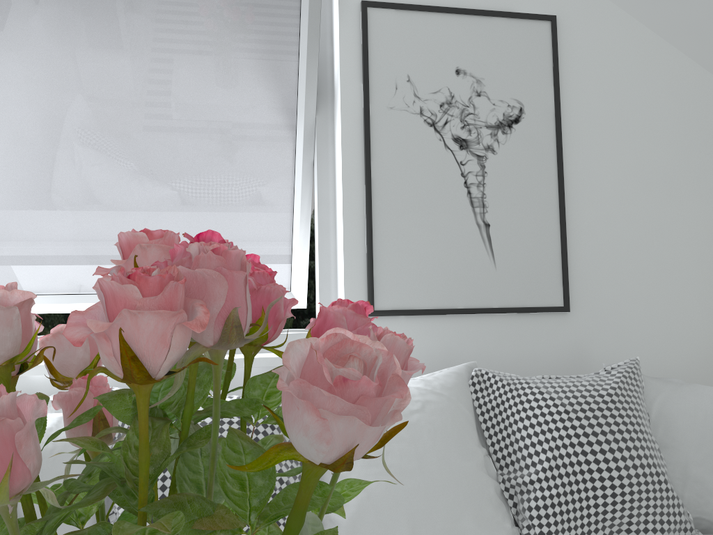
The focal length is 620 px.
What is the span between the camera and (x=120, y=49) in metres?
2.02

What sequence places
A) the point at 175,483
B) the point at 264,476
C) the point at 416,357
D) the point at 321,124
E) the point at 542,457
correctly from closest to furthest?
the point at 264,476, the point at 175,483, the point at 542,457, the point at 416,357, the point at 321,124

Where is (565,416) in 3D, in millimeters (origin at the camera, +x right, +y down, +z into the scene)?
(539, 383, 1589)

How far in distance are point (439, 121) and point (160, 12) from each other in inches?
38.7

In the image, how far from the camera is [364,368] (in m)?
0.27

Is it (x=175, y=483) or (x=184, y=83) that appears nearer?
(x=175, y=483)

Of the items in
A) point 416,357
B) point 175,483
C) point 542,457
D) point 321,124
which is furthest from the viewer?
point 321,124

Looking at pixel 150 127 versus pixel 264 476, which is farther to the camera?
pixel 150 127

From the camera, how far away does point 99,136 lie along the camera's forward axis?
2.12 m

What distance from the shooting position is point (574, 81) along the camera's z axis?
2.25m

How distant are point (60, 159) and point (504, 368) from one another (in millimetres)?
1690

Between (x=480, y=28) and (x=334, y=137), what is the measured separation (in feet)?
2.11

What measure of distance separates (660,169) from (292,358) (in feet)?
7.75

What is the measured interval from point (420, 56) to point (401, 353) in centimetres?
191

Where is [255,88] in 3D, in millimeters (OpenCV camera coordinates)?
(-352, -623, 2146)

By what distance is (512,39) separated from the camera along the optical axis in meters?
2.20

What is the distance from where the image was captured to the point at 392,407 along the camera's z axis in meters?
0.27

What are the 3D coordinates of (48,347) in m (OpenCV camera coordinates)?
(-0.22, 0.06, 0.44)

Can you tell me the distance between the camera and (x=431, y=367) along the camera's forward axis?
2.06 metres

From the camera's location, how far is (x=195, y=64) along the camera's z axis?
6.82ft

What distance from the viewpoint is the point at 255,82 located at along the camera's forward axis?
2137 mm

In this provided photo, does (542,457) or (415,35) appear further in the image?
(415,35)

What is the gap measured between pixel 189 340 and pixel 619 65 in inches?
93.2
